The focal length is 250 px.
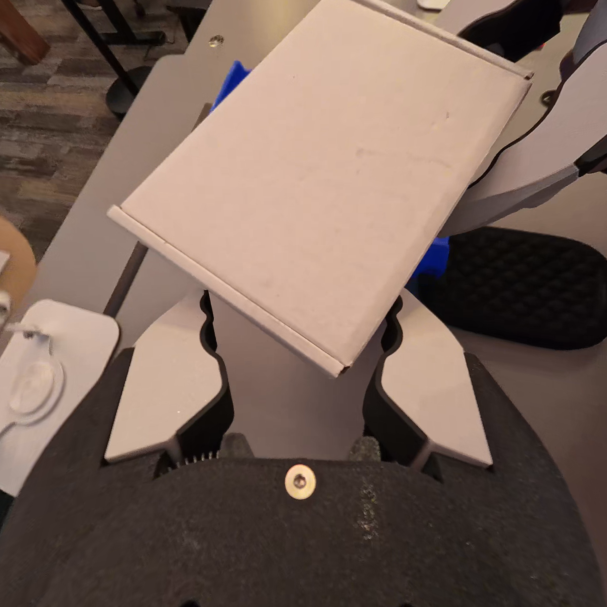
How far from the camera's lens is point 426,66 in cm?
10.8

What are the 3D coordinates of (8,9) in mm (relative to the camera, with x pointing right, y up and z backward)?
(-1967, 1955, -1696)

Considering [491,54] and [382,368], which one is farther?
[491,54]

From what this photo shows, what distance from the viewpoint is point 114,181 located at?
43.3cm

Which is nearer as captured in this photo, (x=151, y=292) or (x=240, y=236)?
(x=240, y=236)

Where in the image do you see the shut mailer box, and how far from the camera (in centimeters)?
[309, 197], 9.5 centimeters

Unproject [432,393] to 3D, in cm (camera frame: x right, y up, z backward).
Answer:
(3.6, -2.5, -7.2)

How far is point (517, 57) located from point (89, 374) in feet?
1.608

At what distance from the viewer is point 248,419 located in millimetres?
291

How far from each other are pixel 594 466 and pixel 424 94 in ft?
1.140

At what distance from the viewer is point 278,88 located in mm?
107

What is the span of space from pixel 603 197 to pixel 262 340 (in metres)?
0.444

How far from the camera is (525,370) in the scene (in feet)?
0.873

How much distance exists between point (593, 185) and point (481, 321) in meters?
0.236

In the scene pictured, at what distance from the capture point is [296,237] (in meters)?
0.092

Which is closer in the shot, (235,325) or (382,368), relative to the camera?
(382,368)

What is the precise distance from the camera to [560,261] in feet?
0.894

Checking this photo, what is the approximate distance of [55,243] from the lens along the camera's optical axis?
41.1 centimetres
